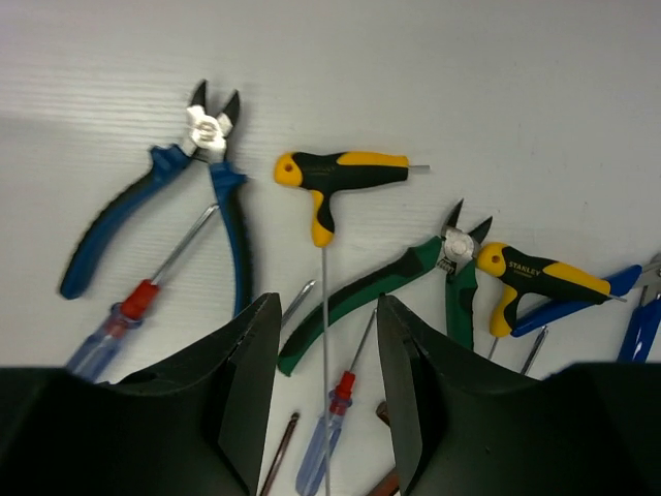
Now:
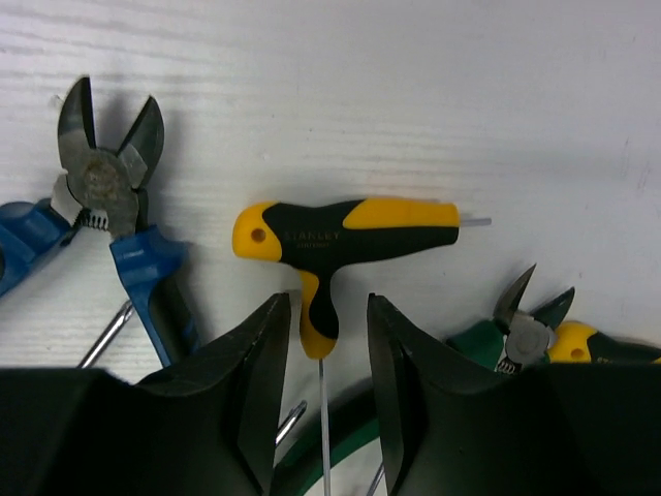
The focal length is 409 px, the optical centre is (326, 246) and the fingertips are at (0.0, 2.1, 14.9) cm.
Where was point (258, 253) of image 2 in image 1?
[288, 179]
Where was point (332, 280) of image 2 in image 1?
[331, 198]
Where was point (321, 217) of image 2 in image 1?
[325, 160]
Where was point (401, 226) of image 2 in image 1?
[370, 165]
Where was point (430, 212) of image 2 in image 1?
[390, 159]
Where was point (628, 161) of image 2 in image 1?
[523, 138]
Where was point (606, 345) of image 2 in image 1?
[516, 254]
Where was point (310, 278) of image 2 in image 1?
[318, 194]
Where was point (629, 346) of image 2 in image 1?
[533, 257]
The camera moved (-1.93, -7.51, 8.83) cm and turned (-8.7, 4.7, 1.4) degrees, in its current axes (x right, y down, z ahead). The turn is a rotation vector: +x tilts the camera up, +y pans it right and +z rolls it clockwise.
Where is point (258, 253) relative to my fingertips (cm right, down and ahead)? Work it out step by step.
Same point in image 1: (288, 179)
Lens distortion: small
With the camera's turn undone = (288, 179) rotated by (8.7, -4.7, -1.4) degrees = (249, 113)
Disparity in y = 113 - 253 = -140 px
Pixels from centre = 113 - 246 = -133 px
Depth = (focal length · move down - pixels from centre · move ahead) / disparity = (409 · (-7.51) - (-133) · 8.83) / (-140) = (-3071.59 - (-1174.39)) / (-140) = -1897.2 / (-140) = 13.6 cm
Right of the camera = (x - centre x) · depth / focal length = (258 - 326) · 13.6 / 409 = -2.3 cm
Down from the camera = (y - centre y) · depth / focal length = (253 - 246) · 13.6 / 409 = 0.2 cm
From the fingertips = (right, down, depth) - fingertips = (-2.3, 0.2, 13.6) - (0.0, 2.1, 14.9) = (-2.3, -1.9, -1.3) cm
Would the fingertips close on that exact spot? no
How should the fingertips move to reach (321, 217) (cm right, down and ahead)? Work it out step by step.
Same point in image 1: (325, 160)
Lens distortion: small
With the camera's turn undone = (325, 160) rotated by (8.7, -4.7, -1.4) degrees = (287, 92)
Disparity in y = 92 - 217 = -125 px
Pixels from centre = 92 - 246 = -154 px
Depth = (focal length · move down - pixels from centre · move ahead) / disparity = (409 · (-7.51) - (-154) · 8.83) / (-125) = (-3071.59 - (-1359.82)) / (-125) = -1711.77 / (-125) = 13.7 cm
Right of the camera = (x - centre x) · depth / focal length = (321 - 326) · 13.7 / 409 = -0.2 cm
Down from the camera = (y - centre y) · depth / focal length = (217 - 246) · 13.7 / 409 = -1.0 cm
From the fingertips = (right, down, depth) - fingertips = (-0.2, -1.0, 13.7) - (0.0, 2.1, 14.9) = (-0.2, -3.1, -1.2) cm
Would the fingertips close on that exact spot? no
